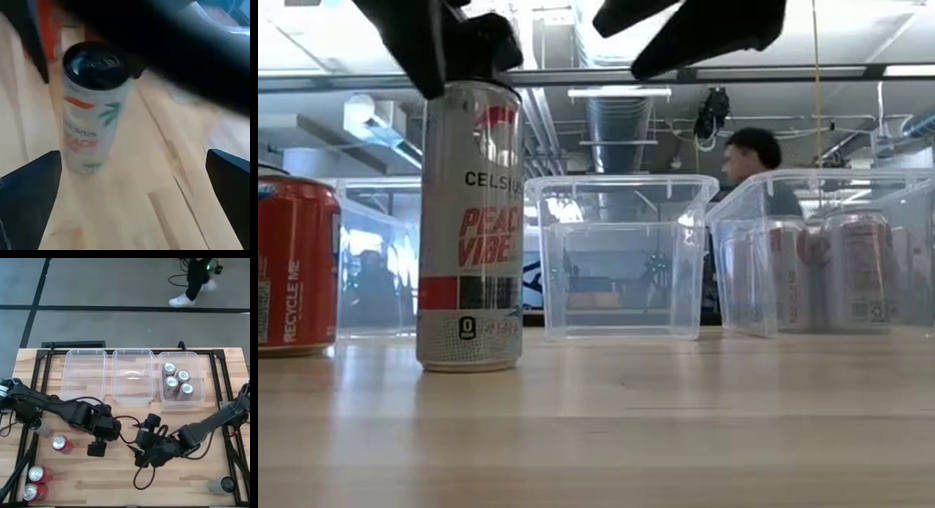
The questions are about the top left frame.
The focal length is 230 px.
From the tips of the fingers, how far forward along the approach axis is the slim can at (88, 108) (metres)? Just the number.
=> 0.072
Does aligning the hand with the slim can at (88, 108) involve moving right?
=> No
